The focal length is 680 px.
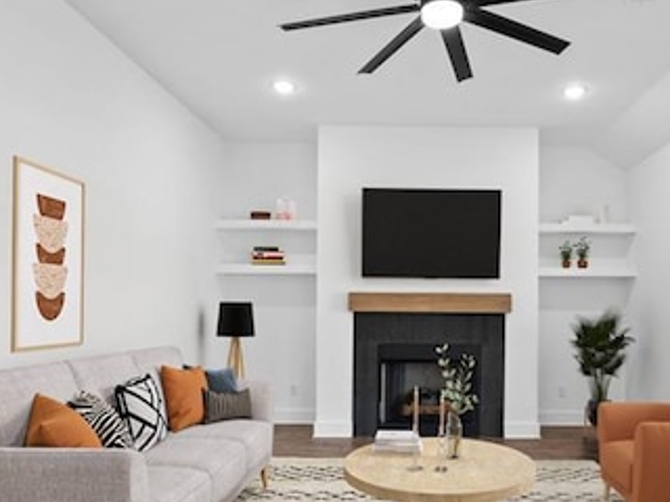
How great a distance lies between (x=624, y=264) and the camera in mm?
6668

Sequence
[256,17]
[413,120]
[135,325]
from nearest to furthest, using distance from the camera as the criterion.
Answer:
[256,17] → [135,325] → [413,120]

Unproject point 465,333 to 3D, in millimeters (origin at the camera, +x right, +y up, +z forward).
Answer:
(1239, -781, 6277)

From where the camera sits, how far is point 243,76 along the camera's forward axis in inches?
207

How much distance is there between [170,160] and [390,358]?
2.58m

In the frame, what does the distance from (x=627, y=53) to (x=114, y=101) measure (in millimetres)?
3381

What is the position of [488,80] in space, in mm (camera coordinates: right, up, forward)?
(1167, 1270, 5128)

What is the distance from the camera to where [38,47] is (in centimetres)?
393

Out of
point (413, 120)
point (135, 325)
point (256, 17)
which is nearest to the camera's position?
point (256, 17)

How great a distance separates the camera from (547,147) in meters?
6.99

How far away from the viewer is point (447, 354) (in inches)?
248

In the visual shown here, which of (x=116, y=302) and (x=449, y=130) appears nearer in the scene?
(x=116, y=302)

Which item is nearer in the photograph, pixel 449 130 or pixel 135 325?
pixel 135 325

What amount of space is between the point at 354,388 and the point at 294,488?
1.94 meters

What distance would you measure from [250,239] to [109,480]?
4793 mm

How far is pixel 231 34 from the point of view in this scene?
4.50 metres

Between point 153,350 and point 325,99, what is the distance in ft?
7.98

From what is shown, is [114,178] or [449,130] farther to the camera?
[449,130]

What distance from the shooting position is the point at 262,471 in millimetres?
4449

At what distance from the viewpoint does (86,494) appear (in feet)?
8.04

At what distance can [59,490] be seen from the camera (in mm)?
2462

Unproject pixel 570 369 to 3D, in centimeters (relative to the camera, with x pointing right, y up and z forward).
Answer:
(242, -121, 668)

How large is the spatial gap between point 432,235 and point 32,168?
136 inches
